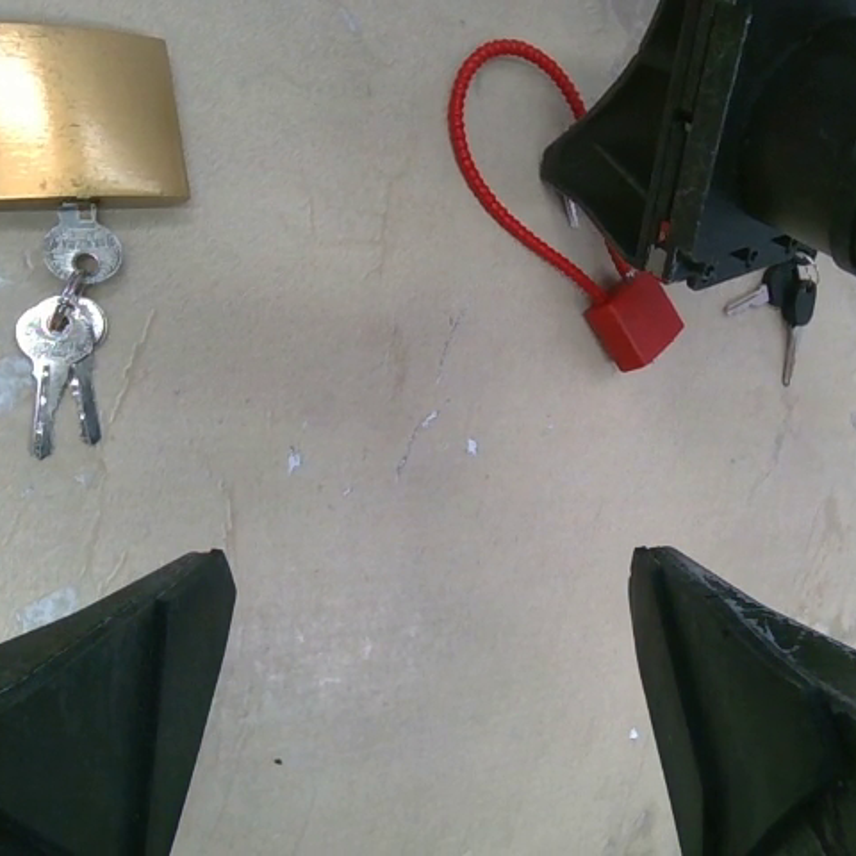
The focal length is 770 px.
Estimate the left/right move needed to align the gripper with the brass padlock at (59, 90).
Left by 10.2 cm.
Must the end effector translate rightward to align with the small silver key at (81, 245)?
No.
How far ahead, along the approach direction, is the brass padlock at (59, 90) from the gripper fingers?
12.2 cm.
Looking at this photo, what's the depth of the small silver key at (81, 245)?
21.3 cm.
